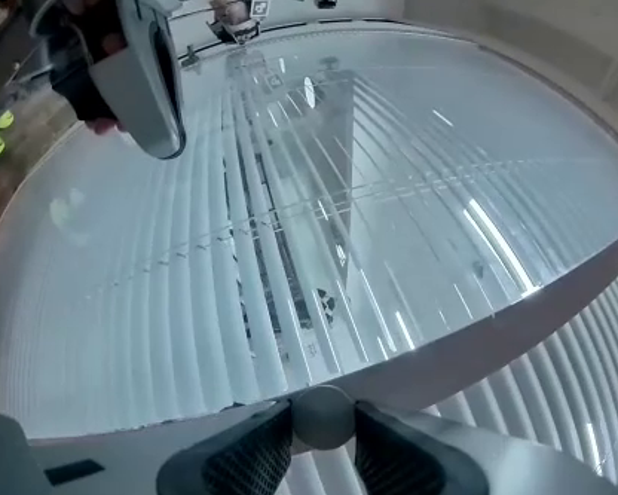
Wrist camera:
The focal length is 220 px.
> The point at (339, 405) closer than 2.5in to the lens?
no
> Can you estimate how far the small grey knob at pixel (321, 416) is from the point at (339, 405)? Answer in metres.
0.011m
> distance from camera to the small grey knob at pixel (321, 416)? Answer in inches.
3.7in
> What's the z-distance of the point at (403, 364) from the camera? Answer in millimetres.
107mm
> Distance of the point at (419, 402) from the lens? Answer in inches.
3.7in
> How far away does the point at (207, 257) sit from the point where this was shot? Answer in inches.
7.5in
